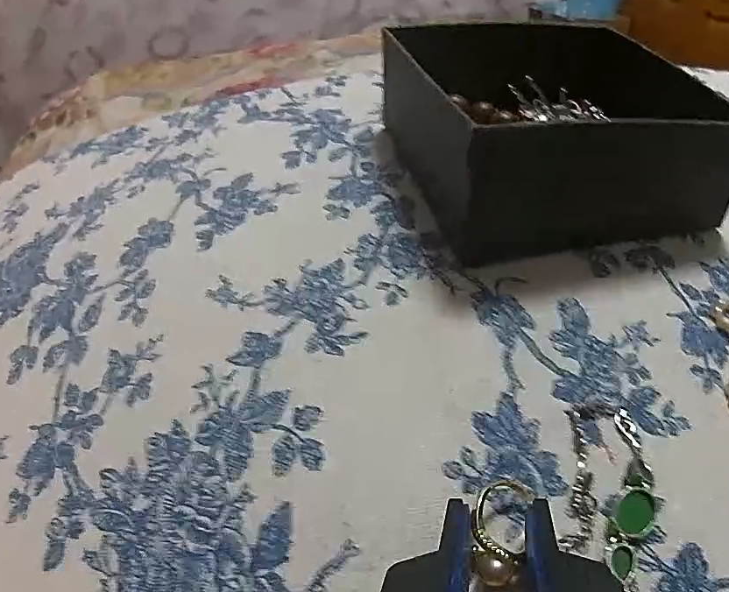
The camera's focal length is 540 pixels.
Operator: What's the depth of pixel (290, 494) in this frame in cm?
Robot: roughly 13.5 cm
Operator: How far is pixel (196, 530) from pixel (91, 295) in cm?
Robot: roughly 12.0 cm
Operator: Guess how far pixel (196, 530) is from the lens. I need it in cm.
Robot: roughly 13.0 cm
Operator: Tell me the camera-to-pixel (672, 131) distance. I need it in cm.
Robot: roughly 16.3 cm
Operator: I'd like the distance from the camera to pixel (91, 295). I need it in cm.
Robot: roughly 20.6 cm
